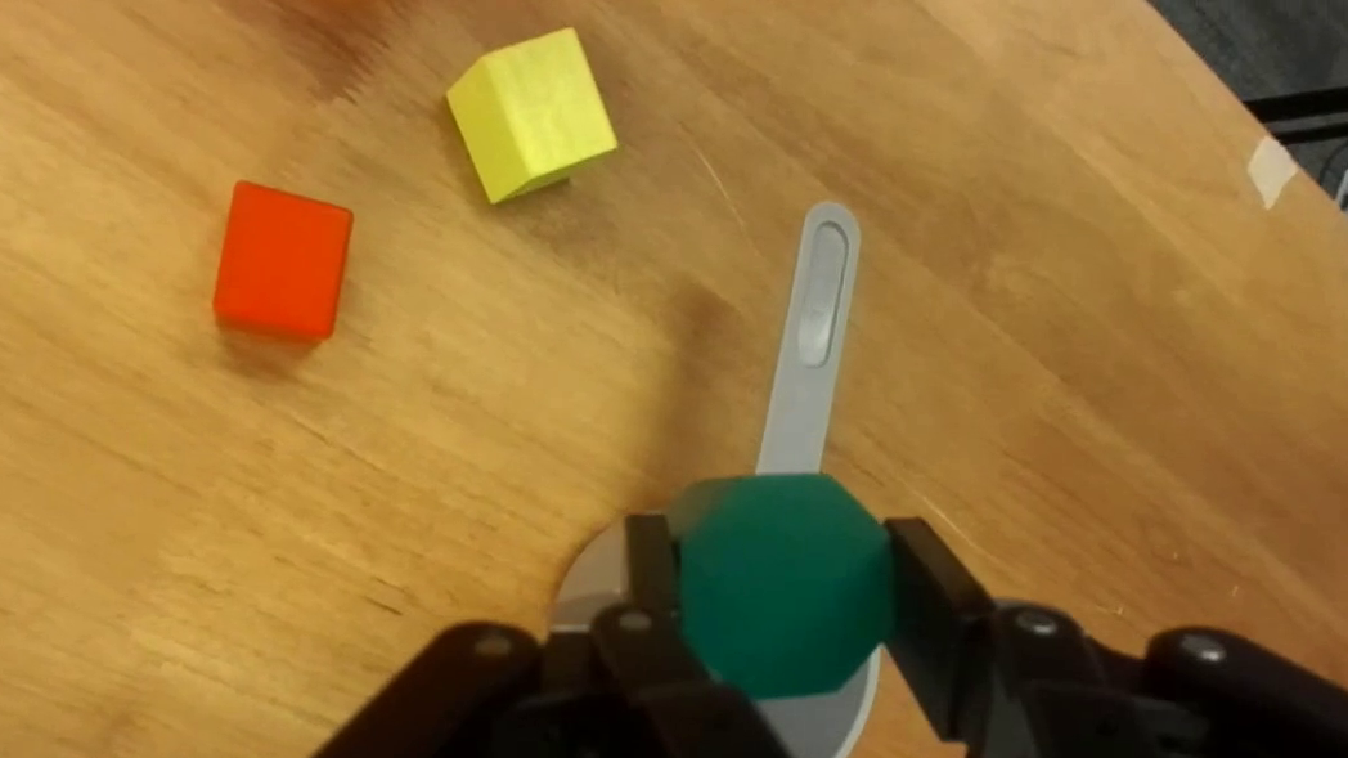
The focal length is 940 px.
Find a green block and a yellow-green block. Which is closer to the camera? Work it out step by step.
Green block: at (785, 545), depth ≈ 16.0 cm
Yellow-green block: at (528, 107), depth ≈ 25.4 cm
Comparison: 16.0 < 25.4
Closer: green block
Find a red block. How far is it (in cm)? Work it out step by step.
Position in the image: (287, 229)
Endpoints: (270, 332), (294, 196)
Span in pixels = sqrt((294 - 270)^2 + (332 - 196)^2) = 138 px
Actual span ≈ 3.3 cm
Distance from the camera = focal length * actual span / span in pixels = 940 * 3.3 / 138 = 22.5 cm
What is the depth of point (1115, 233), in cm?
37.1
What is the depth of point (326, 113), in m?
0.263
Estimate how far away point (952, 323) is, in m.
0.344
